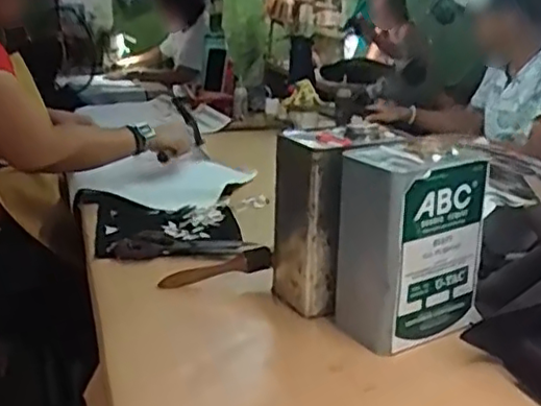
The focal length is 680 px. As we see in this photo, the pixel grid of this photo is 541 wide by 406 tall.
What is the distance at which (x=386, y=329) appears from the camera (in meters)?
0.803

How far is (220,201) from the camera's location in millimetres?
1322

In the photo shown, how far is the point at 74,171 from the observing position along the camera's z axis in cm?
125.5

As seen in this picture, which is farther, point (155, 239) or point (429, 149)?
point (155, 239)

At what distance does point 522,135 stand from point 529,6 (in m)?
0.296

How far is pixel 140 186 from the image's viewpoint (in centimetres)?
133.1

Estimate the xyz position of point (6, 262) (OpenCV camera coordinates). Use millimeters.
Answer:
(-476, 107, 1217)

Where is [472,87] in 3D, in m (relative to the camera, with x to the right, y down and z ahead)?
(0.596, -0.341, 1.993)

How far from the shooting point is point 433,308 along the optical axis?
81.9 centimetres

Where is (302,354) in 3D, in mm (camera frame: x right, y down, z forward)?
(38, 180, 801)

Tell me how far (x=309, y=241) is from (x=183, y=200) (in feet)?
1.816

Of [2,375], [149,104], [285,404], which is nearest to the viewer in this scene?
[285,404]

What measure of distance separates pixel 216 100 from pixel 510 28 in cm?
79.1

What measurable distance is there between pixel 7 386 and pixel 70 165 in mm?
456

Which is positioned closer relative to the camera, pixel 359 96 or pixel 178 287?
pixel 178 287

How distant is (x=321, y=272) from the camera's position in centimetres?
86.8

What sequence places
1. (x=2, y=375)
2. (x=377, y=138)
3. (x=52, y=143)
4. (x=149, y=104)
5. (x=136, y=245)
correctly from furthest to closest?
(x=149, y=104)
(x=2, y=375)
(x=52, y=143)
(x=136, y=245)
(x=377, y=138)

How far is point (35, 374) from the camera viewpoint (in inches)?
52.30

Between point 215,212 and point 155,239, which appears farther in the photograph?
point 215,212

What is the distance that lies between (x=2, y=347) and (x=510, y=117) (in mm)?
1257

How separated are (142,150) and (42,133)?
0.724 feet

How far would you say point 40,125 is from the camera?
3.652 feet

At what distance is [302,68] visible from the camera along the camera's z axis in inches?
83.11
